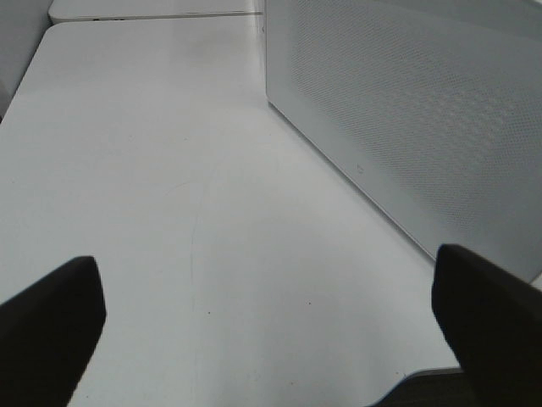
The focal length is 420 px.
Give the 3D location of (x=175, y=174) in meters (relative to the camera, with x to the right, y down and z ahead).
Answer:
(-0.107, -0.012, 0.479)

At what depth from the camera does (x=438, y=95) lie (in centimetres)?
30.5

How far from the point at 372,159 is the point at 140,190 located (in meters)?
0.252

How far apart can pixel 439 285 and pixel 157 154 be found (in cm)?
42.5

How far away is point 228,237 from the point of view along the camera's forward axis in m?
0.425

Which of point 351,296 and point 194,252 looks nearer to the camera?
point 351,296

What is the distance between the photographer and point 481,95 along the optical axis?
0.905 feet

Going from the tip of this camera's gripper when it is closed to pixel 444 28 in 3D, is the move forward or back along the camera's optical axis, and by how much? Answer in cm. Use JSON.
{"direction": "forward", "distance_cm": 15.7}

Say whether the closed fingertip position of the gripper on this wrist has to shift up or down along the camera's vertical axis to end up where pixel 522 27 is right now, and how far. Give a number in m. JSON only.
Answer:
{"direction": "up", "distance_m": 0.119}

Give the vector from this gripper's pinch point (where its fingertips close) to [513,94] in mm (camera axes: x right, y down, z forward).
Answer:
(149, -87, 136)

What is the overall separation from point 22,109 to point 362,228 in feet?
1.502

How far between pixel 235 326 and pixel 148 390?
8.3 cm

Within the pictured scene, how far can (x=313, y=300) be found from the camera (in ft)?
1.253

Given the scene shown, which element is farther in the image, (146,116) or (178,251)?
(146,116)

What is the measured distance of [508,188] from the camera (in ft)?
0.947

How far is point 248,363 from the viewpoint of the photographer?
0.348m

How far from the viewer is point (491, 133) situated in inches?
11.11

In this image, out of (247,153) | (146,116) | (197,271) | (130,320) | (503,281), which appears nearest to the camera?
(503,281)

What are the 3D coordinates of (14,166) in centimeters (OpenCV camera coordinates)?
(-29.4, -2.1, 48.7)

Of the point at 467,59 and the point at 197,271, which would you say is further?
the point at 197,271

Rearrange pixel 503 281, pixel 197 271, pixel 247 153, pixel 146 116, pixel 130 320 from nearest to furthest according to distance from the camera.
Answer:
pixel 503 281
pixel 130 320
pixel 197 271
pixel 247 153
pixel 146 116

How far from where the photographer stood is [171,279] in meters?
0.396

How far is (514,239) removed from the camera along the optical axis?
0.995ft

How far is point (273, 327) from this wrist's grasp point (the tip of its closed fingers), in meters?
0.262

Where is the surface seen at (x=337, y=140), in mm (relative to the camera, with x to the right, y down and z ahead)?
(72, -47, 444)

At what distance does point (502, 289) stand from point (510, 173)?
0.731ft

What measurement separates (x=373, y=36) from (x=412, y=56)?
0.041 meters
